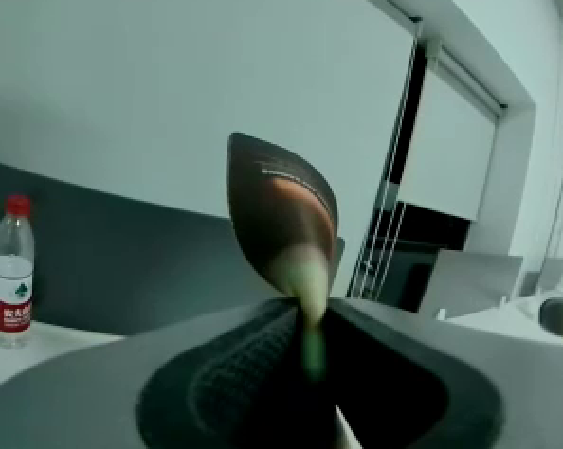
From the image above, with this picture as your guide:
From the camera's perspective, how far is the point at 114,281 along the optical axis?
431 millimetres

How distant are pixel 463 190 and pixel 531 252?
0.80 meters

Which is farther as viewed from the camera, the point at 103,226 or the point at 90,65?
the point at 90,65

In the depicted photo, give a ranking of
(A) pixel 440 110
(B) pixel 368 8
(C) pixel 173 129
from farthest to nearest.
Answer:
1. (A) pixel 440 110
2. (B) pixel 368 8
3. (C) pixel 173 129

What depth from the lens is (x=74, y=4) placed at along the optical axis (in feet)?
1.29

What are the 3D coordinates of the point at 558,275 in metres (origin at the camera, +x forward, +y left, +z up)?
(1.539, -1.927, -0.485)

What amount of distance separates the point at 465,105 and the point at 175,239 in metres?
1.28

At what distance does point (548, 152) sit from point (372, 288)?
53.61 inches

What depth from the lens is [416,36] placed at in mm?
760

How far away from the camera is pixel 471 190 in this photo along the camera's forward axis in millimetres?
1211

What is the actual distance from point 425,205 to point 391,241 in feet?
0.76

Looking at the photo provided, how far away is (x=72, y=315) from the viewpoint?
0.42 metres

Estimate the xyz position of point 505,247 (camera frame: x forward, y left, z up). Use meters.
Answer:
(1.159, -1.061, -0.161)

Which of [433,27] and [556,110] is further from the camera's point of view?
[556,110]

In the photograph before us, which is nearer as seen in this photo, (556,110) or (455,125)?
(455,125)

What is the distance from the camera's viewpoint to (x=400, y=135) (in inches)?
36.18

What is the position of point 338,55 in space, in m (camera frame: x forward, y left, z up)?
(0.663, -0.151, 0.452)

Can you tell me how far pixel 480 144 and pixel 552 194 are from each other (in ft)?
3.14

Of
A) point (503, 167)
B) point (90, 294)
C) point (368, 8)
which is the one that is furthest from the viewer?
point (503, 167)

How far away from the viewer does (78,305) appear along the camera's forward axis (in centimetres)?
42.1

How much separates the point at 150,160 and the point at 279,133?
0.990ft

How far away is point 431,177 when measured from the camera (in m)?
1.04

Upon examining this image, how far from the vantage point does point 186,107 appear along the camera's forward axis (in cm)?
55.5
